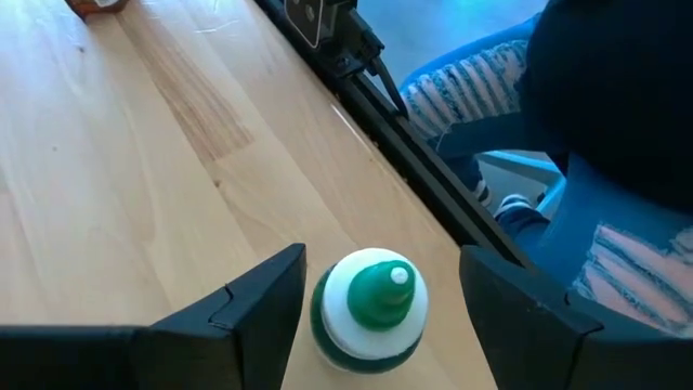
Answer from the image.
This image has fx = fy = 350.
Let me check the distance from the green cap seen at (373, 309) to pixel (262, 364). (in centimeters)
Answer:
2.6 cm
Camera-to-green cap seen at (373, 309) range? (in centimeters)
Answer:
8.1 cm
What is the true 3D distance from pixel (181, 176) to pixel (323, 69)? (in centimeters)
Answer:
11.8 cm
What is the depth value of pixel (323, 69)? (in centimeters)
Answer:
24.4 cm
